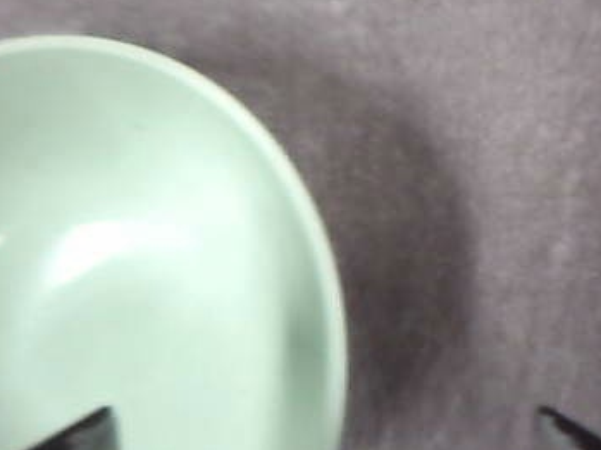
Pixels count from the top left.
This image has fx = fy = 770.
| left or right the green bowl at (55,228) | left |
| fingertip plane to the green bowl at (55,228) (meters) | 0.067 |
